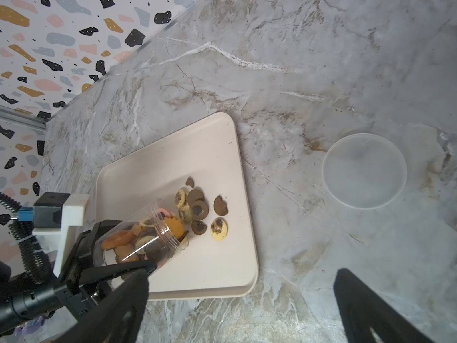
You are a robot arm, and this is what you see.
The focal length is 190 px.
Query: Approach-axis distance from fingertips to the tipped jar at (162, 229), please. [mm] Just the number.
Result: 146
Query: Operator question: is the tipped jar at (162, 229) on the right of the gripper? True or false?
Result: false
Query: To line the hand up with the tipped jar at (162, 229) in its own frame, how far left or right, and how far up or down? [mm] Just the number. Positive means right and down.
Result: (-115, 104)
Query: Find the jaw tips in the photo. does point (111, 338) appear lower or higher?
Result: lower
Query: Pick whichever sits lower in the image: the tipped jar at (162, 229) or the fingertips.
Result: the fingertips
